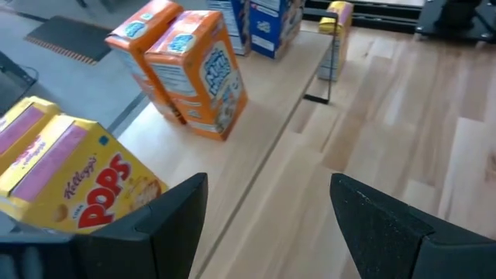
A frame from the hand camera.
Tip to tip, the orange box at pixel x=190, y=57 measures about 12.1 centimetres.
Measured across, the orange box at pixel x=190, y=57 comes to 7.9 centimetres.
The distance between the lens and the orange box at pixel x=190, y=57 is 20.8 centimetres.
